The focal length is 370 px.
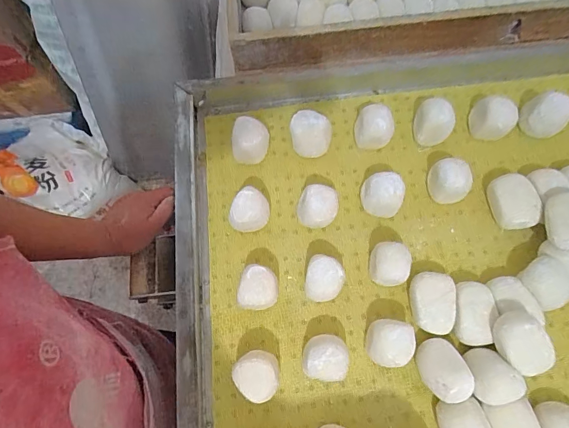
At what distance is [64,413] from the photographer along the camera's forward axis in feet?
0.85

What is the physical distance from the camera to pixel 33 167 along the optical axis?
1.23 m

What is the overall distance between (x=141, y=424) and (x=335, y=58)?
2.015ft

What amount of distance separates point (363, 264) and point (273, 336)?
15.8 cm

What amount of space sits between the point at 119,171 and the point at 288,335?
1097mm

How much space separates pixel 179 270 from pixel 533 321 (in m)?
0.42

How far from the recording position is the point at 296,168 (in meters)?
0.56

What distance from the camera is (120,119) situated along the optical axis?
1256mm

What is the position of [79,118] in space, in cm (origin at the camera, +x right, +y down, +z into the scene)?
(-70.5, -32.9, 128.5)

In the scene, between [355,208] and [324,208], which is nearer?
[324,208]

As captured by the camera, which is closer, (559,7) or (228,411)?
(228,411)

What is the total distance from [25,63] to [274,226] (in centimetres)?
100.6

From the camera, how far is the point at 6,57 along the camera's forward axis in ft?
3.38

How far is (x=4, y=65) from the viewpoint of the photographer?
1.06m

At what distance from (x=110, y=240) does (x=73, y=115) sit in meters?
1.05

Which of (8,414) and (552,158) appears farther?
(552,158)

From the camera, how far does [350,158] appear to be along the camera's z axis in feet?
1.84

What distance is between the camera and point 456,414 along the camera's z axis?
427 millimetres

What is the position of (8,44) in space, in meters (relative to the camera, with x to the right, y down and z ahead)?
(-0.744, -0.458, 1.008)

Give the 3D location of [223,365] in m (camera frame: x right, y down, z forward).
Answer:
(-0.080, 0.196, 0.484)

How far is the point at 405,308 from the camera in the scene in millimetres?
505

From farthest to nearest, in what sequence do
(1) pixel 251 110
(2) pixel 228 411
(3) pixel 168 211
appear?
(1) pixel 251 110 > (3) pixel 168 211 > (2) pixel 228 411

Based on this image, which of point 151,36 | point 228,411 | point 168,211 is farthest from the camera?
point 151,36
